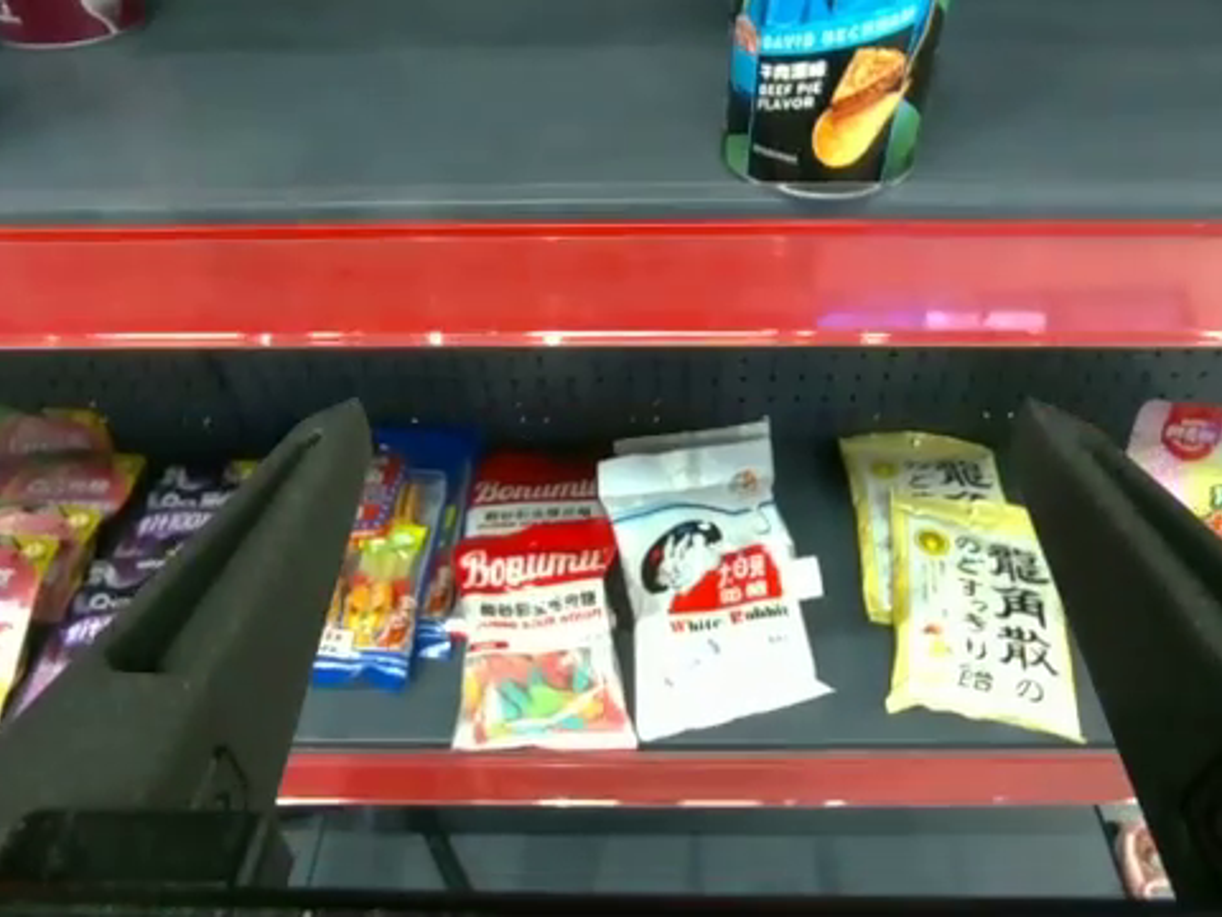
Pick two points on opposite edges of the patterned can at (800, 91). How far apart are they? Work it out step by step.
Physical span: about 6.1 cm
Endpoints: (730, 85), (925, 104)
Apparent span = sqrt((925 - 730)^2 + (104 - 85)^2) = 196 px
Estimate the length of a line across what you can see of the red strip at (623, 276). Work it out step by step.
Physical span: about 3.8 cm
Endpoints: (623, 225), (623, 345)
Apparent span = 345 - 225 = 120 px
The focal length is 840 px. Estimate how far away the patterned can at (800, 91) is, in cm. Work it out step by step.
Distance = focal length * physical span / apparent span = 840 * 6.1 / 196 = 26.1 cm
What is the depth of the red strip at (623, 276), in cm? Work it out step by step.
Distance = focal length * physical span / apparent span = 840 * 3.8 / 120 = 26.6 cm
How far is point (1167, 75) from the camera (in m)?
0.340
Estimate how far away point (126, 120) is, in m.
0.329
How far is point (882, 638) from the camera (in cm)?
63.6
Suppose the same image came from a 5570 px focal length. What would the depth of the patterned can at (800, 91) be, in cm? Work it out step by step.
Distance = focal length * physical span / apparent span = 5570 * 6.1 / 196 = 173.4 cm
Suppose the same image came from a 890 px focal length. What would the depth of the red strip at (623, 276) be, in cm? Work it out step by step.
Distance = focal length * physical span / apparent span = 890 * 3.8 / 120 = 28.2 cm
